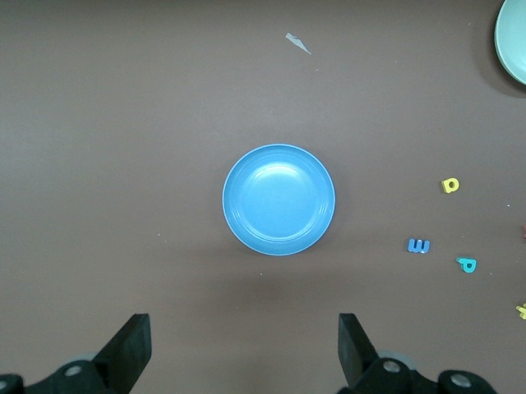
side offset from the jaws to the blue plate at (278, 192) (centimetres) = 3.2 right
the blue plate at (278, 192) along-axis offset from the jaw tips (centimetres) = 41.8
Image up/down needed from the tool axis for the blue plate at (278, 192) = up
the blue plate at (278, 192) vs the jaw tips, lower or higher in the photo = higher
